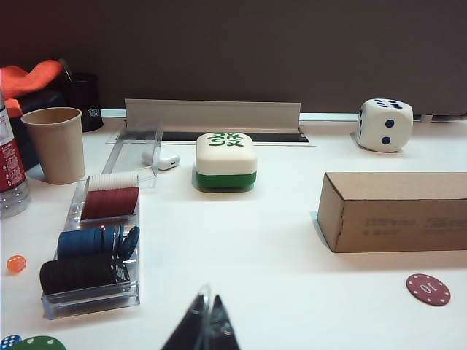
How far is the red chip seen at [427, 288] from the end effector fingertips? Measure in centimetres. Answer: about 30.4 centimetres
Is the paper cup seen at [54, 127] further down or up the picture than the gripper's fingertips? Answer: up
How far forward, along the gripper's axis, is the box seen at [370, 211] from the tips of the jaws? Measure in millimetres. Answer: about 219 millimetres
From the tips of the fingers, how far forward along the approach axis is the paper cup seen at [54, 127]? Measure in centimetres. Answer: about 34.0 centimetres
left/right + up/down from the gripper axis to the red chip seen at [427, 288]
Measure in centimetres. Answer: right: 18.9 centimetres, down: 17.1 centimetres
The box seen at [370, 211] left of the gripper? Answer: no
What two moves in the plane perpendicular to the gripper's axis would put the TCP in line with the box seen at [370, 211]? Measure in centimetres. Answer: right: 14.2 centimetres, down: 12.0 centimetres
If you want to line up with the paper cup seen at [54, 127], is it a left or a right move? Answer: left
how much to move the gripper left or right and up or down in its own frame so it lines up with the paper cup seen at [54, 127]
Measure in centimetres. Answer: left: 23.4 centimetres, down: 7.5 centimetres
